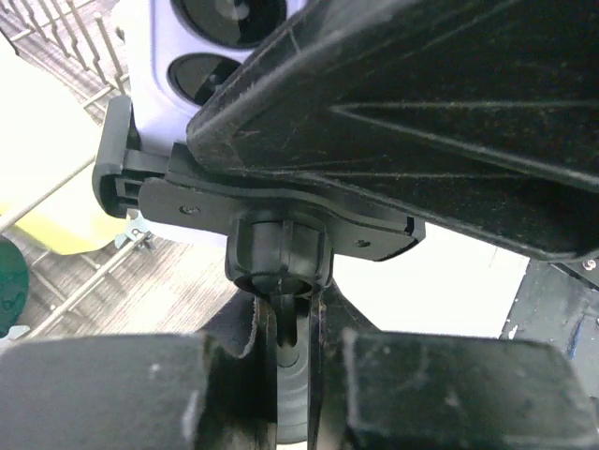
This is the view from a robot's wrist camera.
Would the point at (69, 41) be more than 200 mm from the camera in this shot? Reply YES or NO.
YES
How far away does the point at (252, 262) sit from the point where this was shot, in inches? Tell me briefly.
Measured from the camera, the point at (252, 262) is 3.6 in away.
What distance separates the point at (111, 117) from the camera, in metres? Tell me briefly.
From the lens, the point at (111, 117) is about 0.082 m away.
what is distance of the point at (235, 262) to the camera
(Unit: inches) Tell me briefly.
The estimated depth of the point at (235, 262) from the camera is 3.6 in.
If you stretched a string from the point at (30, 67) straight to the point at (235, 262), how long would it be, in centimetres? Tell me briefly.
Measured point to point, the point at (30, 67) and the point at (235, 262) are 17.3 cm apart.
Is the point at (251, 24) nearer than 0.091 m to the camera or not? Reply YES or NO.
YES
